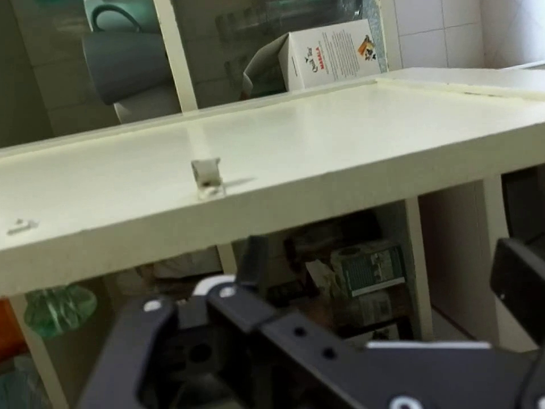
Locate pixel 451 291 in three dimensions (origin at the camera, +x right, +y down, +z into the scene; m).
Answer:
(0.344, 0.168, 0.779)

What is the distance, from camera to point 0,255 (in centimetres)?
17.3

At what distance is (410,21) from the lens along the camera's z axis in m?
0.882

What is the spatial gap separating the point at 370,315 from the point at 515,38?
62.6 cm

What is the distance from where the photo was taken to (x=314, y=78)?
0.612m

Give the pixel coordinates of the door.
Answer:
(302, 141)

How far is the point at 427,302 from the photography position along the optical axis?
0.697 meters

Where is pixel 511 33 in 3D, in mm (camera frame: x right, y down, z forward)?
(487, -350, 822)

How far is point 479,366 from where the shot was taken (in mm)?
87

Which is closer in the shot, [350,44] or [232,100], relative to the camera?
[350,44]

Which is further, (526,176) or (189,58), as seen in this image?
(189,58)

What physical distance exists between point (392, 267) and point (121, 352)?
66.9cm

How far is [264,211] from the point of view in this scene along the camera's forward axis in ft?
0.599

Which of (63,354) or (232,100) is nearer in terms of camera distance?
(63,354)

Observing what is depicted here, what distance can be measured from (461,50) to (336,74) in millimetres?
466

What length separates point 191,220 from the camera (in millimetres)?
179

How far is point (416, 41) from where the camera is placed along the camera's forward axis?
0.894 meters

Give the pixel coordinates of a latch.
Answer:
(208,178)

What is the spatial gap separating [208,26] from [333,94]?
405mm
